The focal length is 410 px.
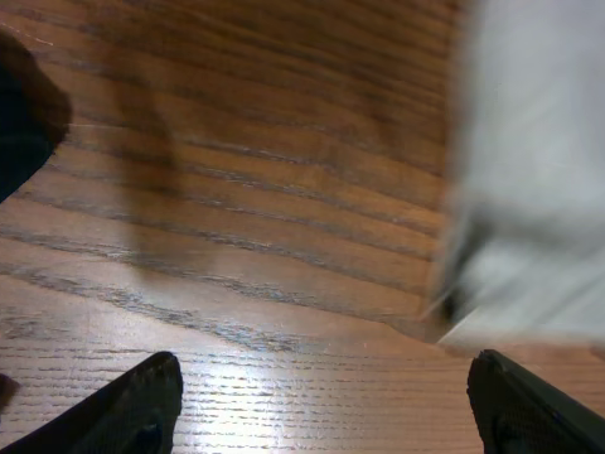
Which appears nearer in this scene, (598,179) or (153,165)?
(153,165)

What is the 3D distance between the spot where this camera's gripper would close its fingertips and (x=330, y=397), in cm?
7.7

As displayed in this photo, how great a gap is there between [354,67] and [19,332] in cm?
13.7

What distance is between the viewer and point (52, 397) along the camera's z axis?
0.459 feet

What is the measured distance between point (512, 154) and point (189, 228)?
0.405ft

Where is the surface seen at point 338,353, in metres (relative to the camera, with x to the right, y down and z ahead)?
(0.014, 0.050, 0.160)

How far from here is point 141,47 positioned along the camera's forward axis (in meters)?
0.121

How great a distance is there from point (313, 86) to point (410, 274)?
79 mm

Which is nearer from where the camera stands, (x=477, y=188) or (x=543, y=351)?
(x=477, y=188)

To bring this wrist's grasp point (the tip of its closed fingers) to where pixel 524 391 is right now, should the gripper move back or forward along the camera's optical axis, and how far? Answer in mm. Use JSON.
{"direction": "back", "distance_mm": 24}

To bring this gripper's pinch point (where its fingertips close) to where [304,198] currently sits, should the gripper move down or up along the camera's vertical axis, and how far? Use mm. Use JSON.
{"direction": "up", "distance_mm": 44}

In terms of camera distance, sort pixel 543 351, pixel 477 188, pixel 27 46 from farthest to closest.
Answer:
1. pixel 543 351
2. pixel 477 188
3. pixel 27 46

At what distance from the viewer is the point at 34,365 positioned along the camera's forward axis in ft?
0.447

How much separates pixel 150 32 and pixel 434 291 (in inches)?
5.27

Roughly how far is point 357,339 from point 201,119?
3.90 inches

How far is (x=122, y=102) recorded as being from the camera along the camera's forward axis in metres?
0.124

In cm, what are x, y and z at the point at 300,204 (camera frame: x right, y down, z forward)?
(0.0, -0.8, 14.2)

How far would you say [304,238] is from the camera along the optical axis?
0.145 metres

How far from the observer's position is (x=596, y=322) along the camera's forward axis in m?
0.186

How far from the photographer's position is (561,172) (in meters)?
0.161

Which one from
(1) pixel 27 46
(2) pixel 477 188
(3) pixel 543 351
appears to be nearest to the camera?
(1) pixel 27 46

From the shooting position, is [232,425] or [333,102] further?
[232,425]

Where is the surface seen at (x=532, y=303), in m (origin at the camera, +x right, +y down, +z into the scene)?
(0.102, 0.034, 0.174)

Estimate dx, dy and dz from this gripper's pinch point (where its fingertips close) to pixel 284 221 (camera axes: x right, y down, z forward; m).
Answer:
(-0.011, -0.036, 0.047)

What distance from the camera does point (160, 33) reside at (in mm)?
121

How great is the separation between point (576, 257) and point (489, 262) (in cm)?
4.5

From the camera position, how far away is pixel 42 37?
11.6 cm
